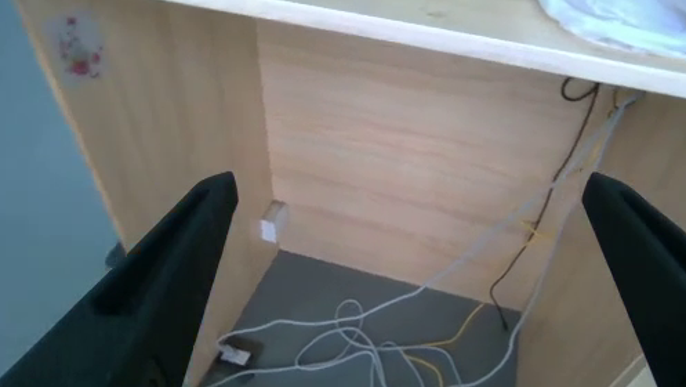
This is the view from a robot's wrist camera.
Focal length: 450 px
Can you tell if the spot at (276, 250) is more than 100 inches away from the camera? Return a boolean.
False
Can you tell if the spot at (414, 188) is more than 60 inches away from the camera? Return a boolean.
False
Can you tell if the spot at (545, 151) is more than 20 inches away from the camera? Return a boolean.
True
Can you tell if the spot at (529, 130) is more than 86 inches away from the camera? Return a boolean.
False
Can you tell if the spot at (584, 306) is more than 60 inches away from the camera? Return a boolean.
False
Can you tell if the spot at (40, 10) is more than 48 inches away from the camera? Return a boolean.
False
